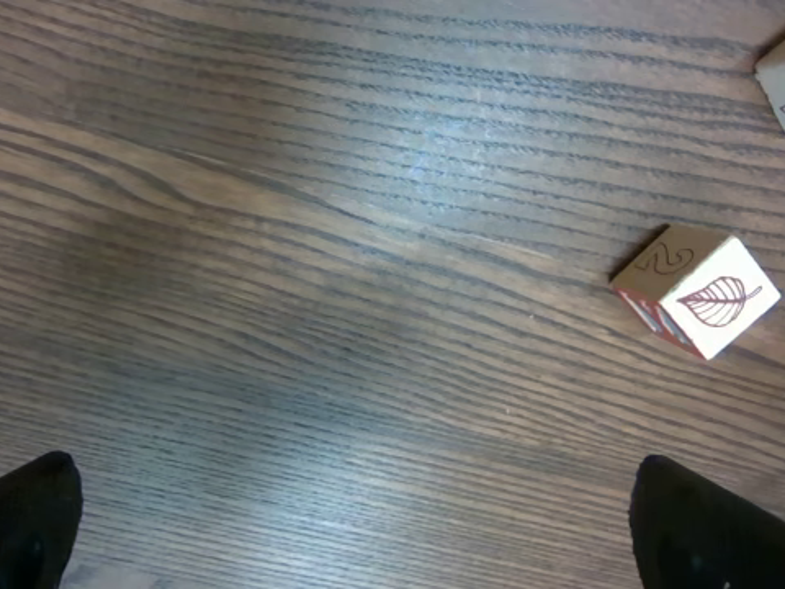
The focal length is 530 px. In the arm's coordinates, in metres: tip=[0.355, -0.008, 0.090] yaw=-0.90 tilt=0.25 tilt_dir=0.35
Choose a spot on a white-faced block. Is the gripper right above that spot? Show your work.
White-faced block: pixel (697, 288)
Where the gripper would land: (324, 330)
Error right in the image ~ 0.114 m
Error up in the image ~ 0.022 m
Image right, in the arm's axes = (cos(yaw), sin(yaw)) = (cos(-0.90), sin(-0.90)) = (0.622, -0.783)
Image up, in the arm's axes = (-sin(yaw), cos(yaw)) = (0.783, 0.622)
Move = error right * image right + error up * image up = 0.114 * (0.622, -0.783) + 0.022 * (0.783, 0.622) = (0.088, -0.076) m
Target = tip + move = (0.355, -0.008) + (0.088, -0.076) = (0.443, -0.084) m
Distance to move = sqrt(0.088**2 + (-0.076)**2) = 0.116 m
Lined up (within 0.02 m)? 0.116 >= 0.02, so no
